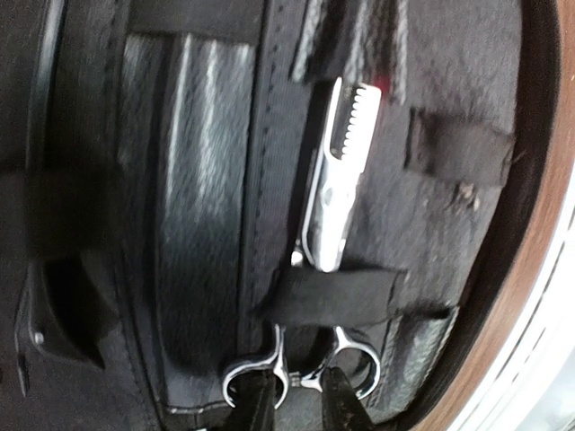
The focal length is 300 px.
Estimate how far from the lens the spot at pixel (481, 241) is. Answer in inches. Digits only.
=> 4
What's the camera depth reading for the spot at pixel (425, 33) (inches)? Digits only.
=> 3
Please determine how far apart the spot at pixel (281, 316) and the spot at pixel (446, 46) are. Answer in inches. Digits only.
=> 4
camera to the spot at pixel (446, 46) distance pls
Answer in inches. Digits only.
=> 3
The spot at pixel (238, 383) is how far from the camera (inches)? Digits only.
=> 3
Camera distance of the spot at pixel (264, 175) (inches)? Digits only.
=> 3
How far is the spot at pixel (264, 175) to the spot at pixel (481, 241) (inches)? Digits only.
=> 3
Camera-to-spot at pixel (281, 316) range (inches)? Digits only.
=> 3
